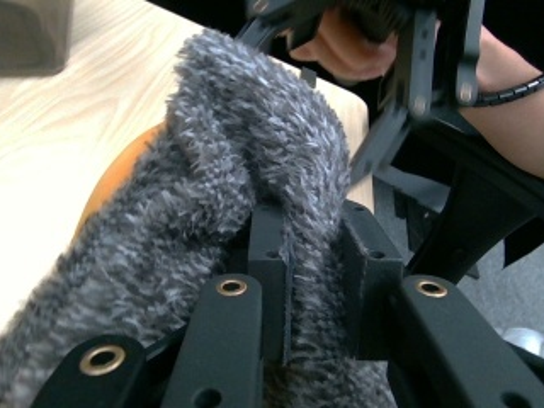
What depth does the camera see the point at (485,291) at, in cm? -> The depth is 138.4 centimeters.
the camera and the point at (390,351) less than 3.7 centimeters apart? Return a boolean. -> false
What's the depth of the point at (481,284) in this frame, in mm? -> Looks like 1406 millimeters.
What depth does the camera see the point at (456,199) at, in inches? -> About 16.2 inches.
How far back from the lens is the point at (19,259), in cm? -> 18.7 centimeters, roughly.
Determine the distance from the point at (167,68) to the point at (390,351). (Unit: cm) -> It comes to 34.9 centimeters.
